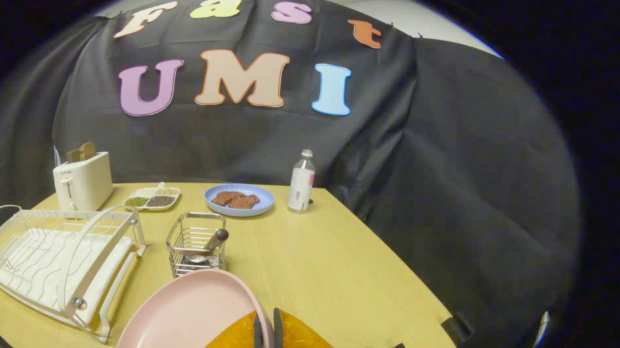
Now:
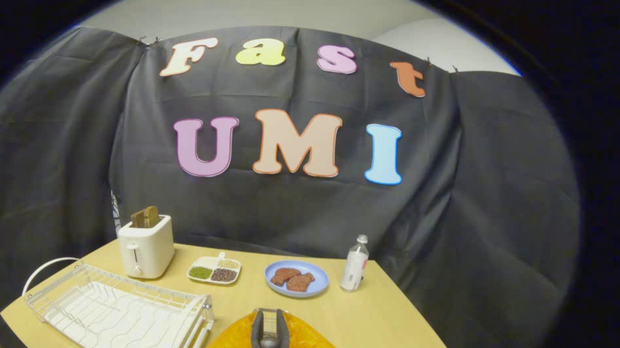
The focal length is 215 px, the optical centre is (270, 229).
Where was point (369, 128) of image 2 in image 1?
[318, 66]
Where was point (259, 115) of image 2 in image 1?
[204, 54]
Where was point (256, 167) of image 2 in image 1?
[198, 99]
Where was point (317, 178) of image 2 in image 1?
[261, 108]
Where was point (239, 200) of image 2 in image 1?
[180, 134]
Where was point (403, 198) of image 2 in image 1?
[352, 128]
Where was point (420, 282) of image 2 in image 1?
[377, 213]
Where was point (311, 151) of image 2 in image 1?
[255, 84]
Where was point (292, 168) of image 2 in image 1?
[235, 99]
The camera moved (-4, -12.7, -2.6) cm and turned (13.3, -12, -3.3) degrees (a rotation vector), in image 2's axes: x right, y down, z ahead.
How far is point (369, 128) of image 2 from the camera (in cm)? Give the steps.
Same point in image 1: (318, 66)
Lens distortion: too large to triangulate
Estimated depth ~ 75.7 cm
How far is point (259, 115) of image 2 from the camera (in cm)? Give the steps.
Same point in image 1: (204, 54)
Lens distortion: too large to triangulate
Estimated depth ~ 77.9 cm
